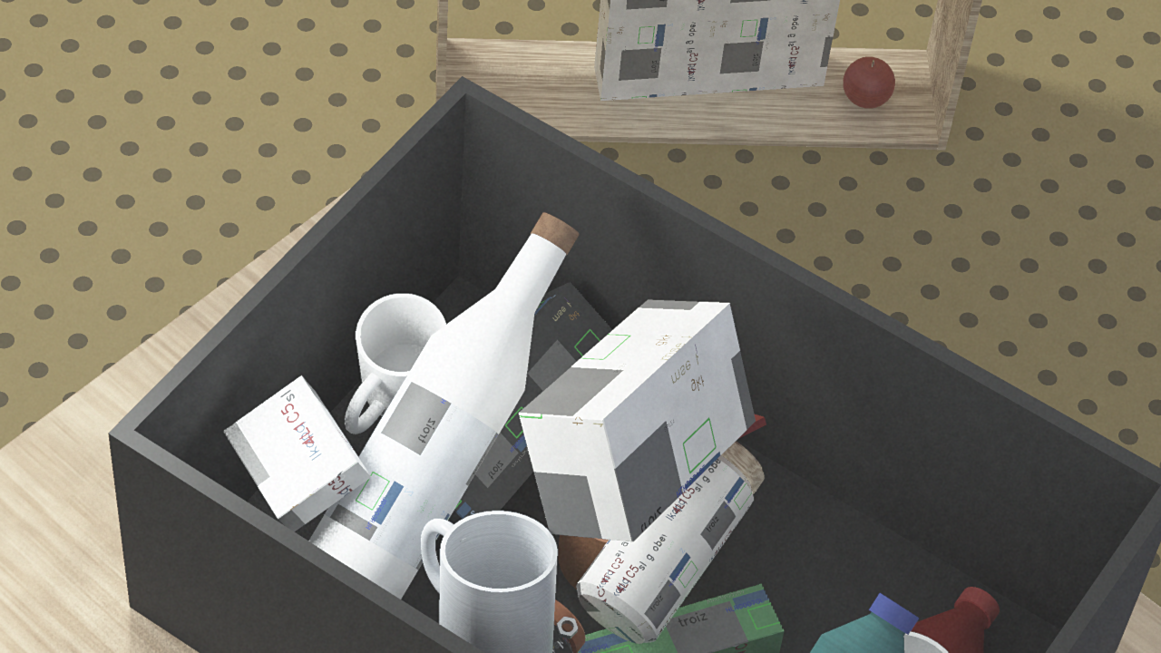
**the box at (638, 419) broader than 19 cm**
no

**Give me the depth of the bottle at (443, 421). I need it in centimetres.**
approx. 199 cm

